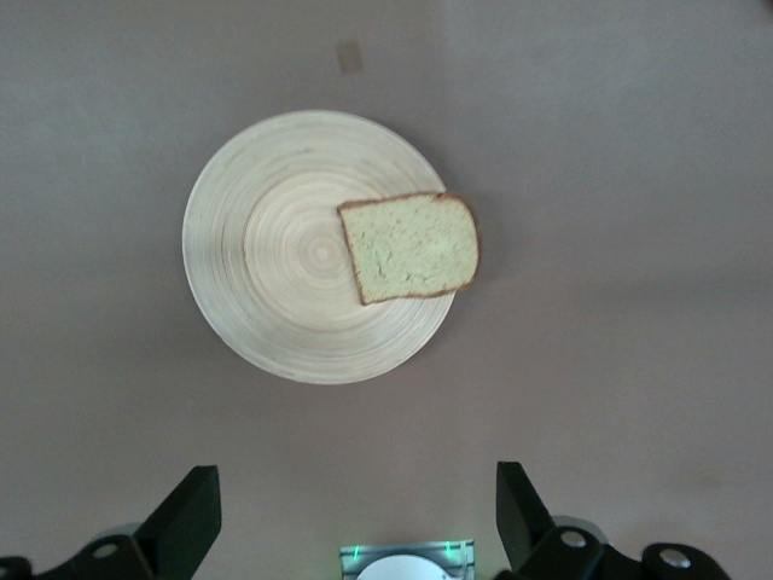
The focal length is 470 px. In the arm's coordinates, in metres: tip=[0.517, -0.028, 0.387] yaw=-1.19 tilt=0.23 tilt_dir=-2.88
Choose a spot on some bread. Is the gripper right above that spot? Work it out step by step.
Bread: at (411, 248)
Spot straight below the gripper: (389, 249)
Gap right in the image ≈ 0.023 m
Gap up in the image ≈ 0.001 m
Image right, in the arm's axes = (cos(yaw), sin(yaw)) = (cos(-1.19), sin(-1.19)) = (0.372, -0.928)
Image up, in the arm's axes = (-sin(yaw), cos(yaw)) = (0.928, 0.372)
Move = gap right × image right + gap up × image up = 0.023 × (0.372, -0.928) + 0.001 × (0.928, 0.372) = (0.009, -0.021) m
New position = tip + move = (0.517, -0.028) + (0.009, -0.021) = (0.526, -0.049) m
Length of the move = √(0.009² + (-0.021)²) = 0.023 m
Lined up (within 0.02 m)? 0.023 ≥ 0.02, so no
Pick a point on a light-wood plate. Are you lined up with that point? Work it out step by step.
Light-wood plate: at (279, 254)
Spot straight below the gripper: (389, 249)
Gap right in the image ≈ -0.126 m
Gap up in the image ≈ -0.012 m
Image right, in the arm's axes = (cos(yaw), sin(yaw)) = (cos(-1.19), sin(-1.19)) = (0.372, -0.928)
Image up, in the arm's axes = (-sin(yaw), cos(yaw)) = (0.928, 0.372)
Move = gap right × image right + gap up × image up = -0.126 × (0.372, -0.928) + (-0.012) × (0.928, 0.372) = (-0.058, 0.112) m
New position = tip + move = (0.517, -0.028) + (-0.058, 0.112) = (0.459, 0.084) m
Length of the move = √((-0.058)² + 0.112²) = 0.126 m
Lined up (within 0.02 m)? 0.126 ≥ 0.02, so no
